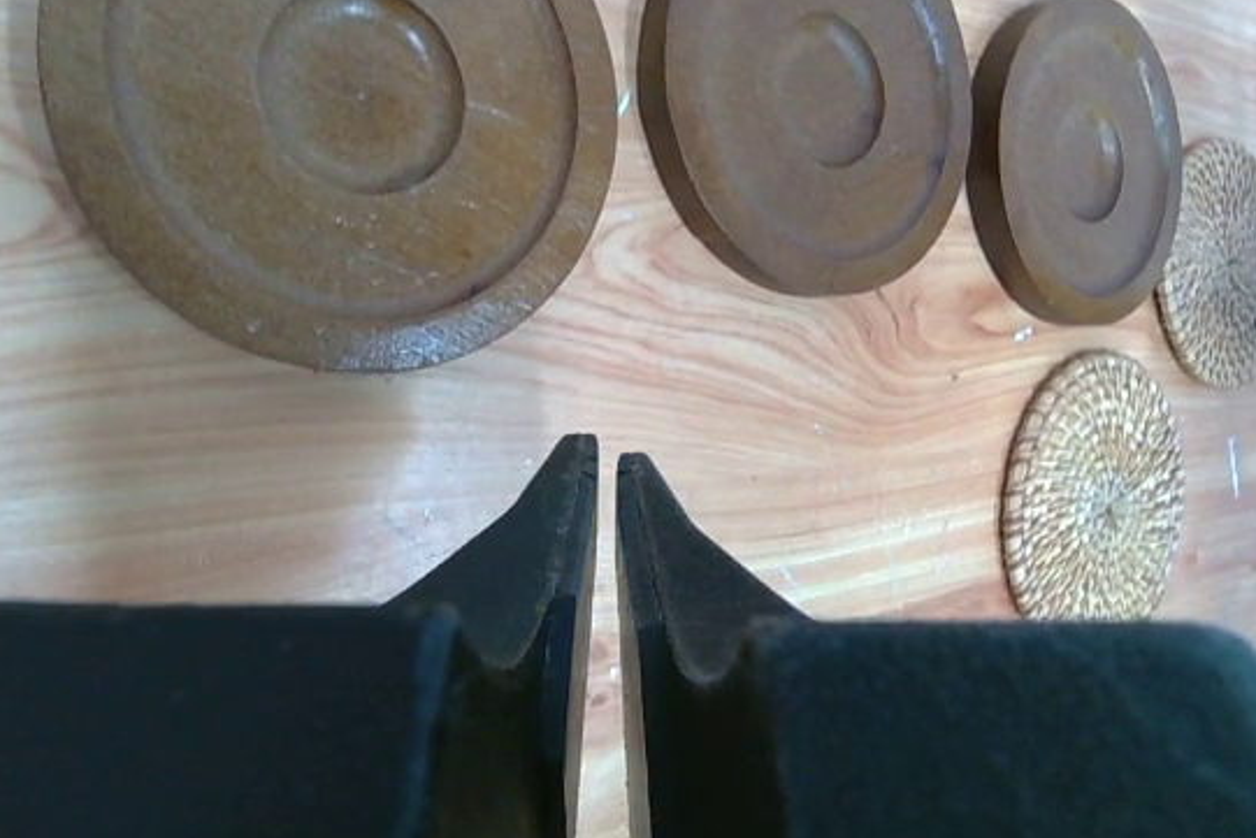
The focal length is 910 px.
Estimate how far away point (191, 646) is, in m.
0.03
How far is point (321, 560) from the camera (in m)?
0.18
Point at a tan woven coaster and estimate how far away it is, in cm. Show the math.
Location: (1224, 270)
Edge pixels: (1203, 382), (1244, 146)
Size in the image = √((1244 − 1203)² + (382 − 146)²) = 240 px
Actual size ≈ 9.9 cm
Depth = focal length × actual size / size in the image = 910 × 9.9 / 240 = 37.5 cm
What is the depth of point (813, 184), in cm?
23.4
